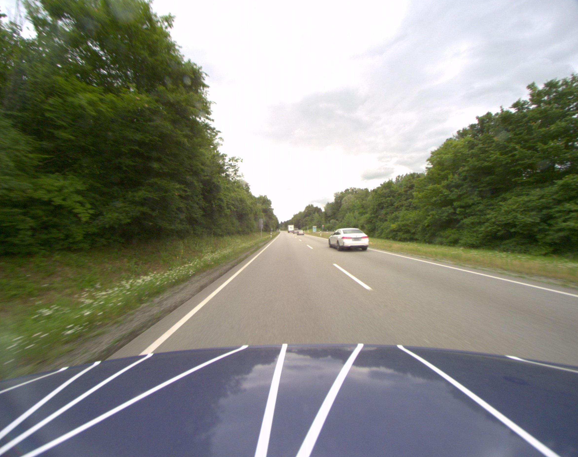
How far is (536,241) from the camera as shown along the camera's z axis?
15.3 metres

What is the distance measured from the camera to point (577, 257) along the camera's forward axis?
1250cm

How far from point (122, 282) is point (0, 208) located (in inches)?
141

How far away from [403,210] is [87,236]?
3635 cm

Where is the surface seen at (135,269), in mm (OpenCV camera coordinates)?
(-6377, 1680, 9094)

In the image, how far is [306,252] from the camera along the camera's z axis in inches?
607

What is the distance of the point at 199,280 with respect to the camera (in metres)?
7.92

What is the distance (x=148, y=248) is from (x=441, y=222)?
90.9 feet

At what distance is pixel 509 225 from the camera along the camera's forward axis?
649 inches

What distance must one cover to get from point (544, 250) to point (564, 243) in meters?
0.89

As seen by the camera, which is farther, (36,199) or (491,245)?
(491,245)

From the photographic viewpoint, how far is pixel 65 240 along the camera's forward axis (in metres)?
7.30

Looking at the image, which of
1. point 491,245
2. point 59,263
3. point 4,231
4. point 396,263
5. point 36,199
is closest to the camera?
point 4,231

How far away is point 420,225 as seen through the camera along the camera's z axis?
27.2m

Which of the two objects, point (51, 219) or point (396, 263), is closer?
point (51, 219)

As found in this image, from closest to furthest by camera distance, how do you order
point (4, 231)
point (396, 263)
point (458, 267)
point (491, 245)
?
point (4, 231) → point (458, 267) → point (396, 263) → point (491, 245)

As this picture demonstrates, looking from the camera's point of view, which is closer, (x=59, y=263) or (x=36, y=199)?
(x=36, y=199)

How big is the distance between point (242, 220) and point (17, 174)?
1177 inches

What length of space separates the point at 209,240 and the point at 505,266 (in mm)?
19493

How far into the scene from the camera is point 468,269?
855 cm

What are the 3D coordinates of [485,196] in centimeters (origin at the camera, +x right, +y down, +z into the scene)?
(1773, -292, 2069)

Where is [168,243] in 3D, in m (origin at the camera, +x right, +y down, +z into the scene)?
(-7.52, 0.91, 13.77)

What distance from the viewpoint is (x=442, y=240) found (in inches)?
889
